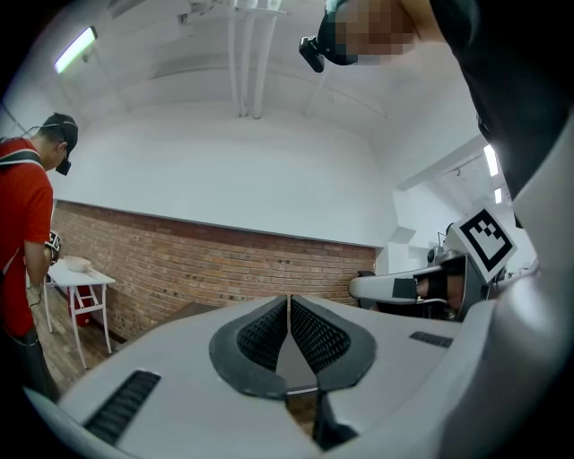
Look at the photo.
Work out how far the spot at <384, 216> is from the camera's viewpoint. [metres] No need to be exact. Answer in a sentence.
From the lens, the spot at <384, 216> is about 1.4 m away.
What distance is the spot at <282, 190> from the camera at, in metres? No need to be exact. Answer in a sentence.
From the viewpoint of this photo, the spot at <282, 190> is 1.2 m away.
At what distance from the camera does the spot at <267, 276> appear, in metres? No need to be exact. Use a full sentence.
The camera's distance to the spot at <267, 276> comes out to 1.1 m.
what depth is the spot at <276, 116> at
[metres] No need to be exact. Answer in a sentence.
From where the picture was taken, the spot at <276, 116> is about 1.5 m away.
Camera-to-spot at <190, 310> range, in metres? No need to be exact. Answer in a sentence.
Judging by eye, the spot at <190, 310> is 0.7 m from the camera.
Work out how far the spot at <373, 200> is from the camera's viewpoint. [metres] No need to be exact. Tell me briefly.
The depth of the spot at <373, 200> is 1.5 m.
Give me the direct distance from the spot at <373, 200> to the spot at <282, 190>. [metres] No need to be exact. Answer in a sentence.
The vector from the spot at <373, 200> to the spot at <282, 190> has a length of 1.1 m.
